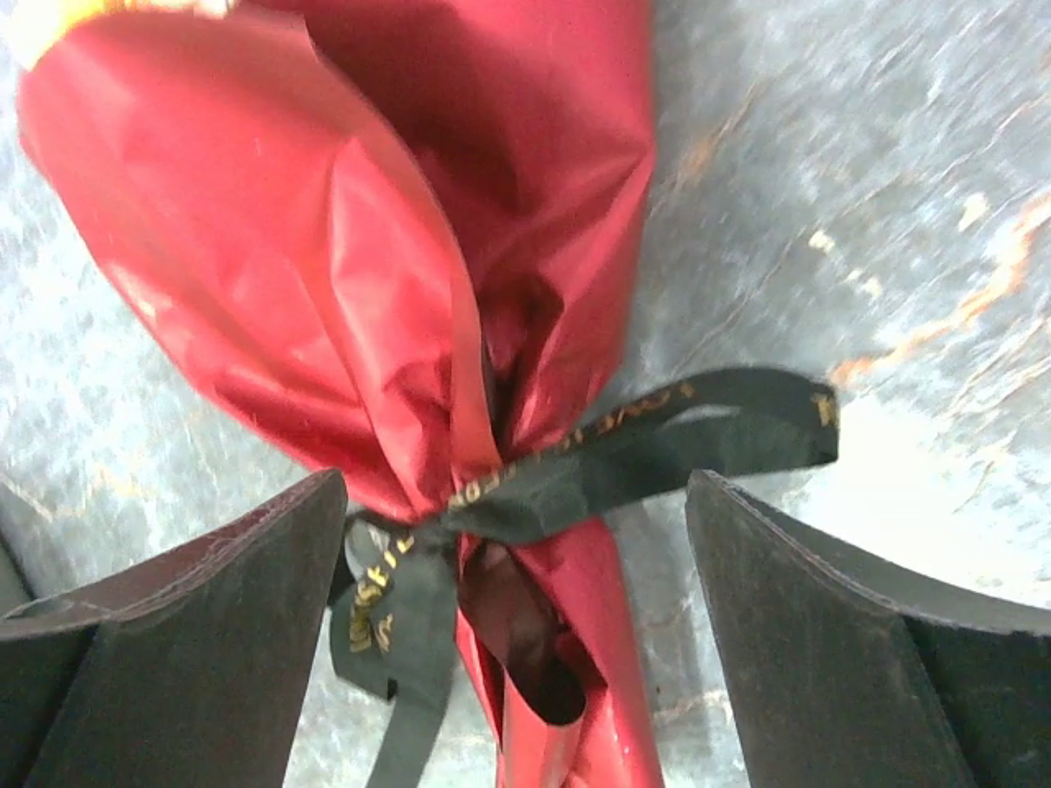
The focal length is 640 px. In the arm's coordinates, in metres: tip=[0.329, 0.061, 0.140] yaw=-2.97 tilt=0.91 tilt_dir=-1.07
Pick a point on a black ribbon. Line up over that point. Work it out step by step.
Black ribbon: pixel (746, 419)
Where the gripper would land: (602, 450)
Gap right in the image: about 0.047 m
Gap up in the image: about 0.011 m
Image right, in the arm's axes = (cos(yaw), sin(yaw)) = (cos(-2.97), sin(-2.97)) = (-0.985, -0.171)
Image up, in the arm's axes = (-sin(yaw), cos(yaw)) = (0.171, -0.985)
Move = gap right * image right + gap up * image up = 0.047 * (-0.985, -0.171) + 0.011 * (0.171, -0.985) = (-0.044, -0.019) m
Target = tip + move = (0.329, 0.061) + (-0.044, -0.019) = (0.285, 0.042) m
Distance to move = sqrt((-0.044)^2 + (-0.019)^2) = 0.048 m
Lined up before the move (within 0.02 m)? 0.048 >= 0.02, so no
